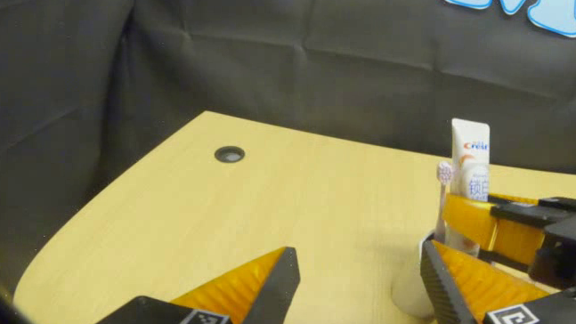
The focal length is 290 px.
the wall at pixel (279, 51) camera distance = 0.645 meters
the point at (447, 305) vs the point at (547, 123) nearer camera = the point at (447, 305)
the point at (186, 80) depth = 0.768 meters
